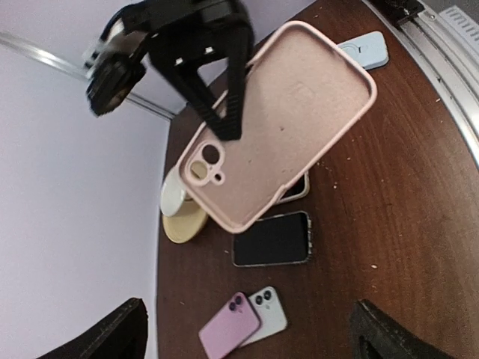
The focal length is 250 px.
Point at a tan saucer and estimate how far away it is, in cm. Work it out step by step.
Position in the image: (185, 224)
Edges: (178, 211), (194, 236)
Size in pixels = √((194 − 178)² + (236 − 211)²) = 30 px
Real size ≈ 6.2 cm
Distance from the camera = focal length × real size / size in pixels = 250 × 6.2 / 30 = 51.7 cm
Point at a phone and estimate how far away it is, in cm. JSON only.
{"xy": [236, 321], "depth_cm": 36.3}
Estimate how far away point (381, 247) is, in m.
0.264
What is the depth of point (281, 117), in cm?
16.2
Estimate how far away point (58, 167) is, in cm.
54.8
